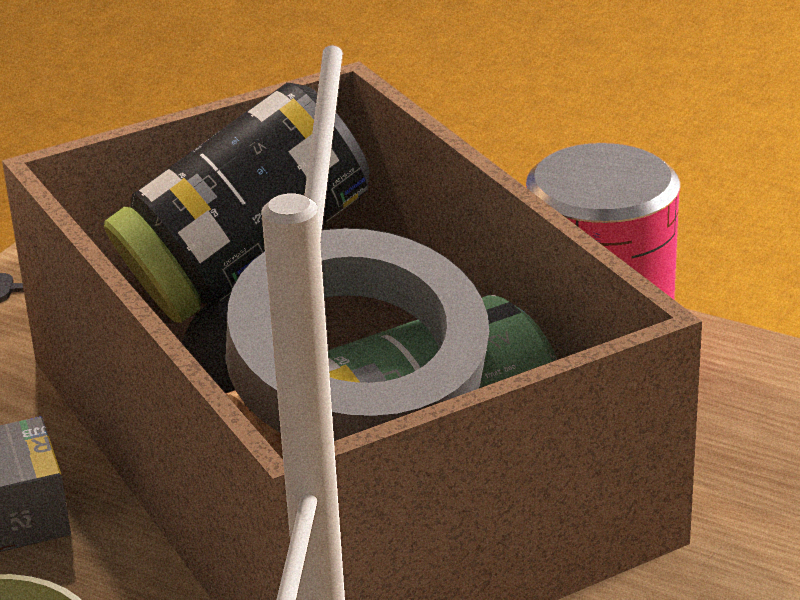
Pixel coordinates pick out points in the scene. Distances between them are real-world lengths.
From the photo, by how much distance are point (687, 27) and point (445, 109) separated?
17.28 inches

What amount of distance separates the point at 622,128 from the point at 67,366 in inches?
69.37

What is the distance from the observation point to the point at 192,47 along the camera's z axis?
2910 millimetres

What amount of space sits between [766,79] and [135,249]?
1.98 m

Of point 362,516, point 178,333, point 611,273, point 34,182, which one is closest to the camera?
point 362,516

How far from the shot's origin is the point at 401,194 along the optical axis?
101.7 cm

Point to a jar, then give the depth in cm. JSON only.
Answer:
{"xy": [224, 199], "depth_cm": 90.3}

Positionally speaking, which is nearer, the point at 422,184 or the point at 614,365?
the point at 614,365

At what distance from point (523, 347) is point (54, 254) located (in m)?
0.23

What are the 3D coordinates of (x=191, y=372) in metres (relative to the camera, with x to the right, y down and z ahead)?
(-0.085, 0.030, 0.794)

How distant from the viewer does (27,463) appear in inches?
34.84

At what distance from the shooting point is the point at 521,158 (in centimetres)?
257.9

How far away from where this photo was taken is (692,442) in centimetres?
84.4

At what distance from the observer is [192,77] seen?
2.82 m

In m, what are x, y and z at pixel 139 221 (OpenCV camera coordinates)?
(-0.121, -0.036, 0.904)

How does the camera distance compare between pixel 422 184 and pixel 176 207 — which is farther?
pixel 422 184

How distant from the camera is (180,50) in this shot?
9.522 feet

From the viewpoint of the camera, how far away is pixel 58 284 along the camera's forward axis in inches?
36.58
